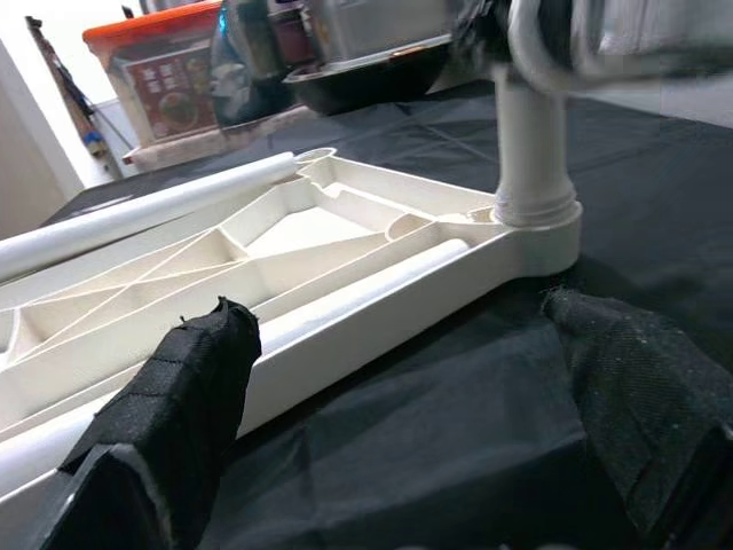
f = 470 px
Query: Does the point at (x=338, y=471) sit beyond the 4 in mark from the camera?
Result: yep
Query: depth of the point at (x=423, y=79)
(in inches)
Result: I'd say 33.6 in.
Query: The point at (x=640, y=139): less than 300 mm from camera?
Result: nope
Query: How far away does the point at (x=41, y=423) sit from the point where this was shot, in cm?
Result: It's roughly 19.6 cm from the lens.
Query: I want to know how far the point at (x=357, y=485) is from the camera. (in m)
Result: The camera is 0.183 m from the point at (x=357, y=485).
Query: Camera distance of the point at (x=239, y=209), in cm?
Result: About 44.1 cm.
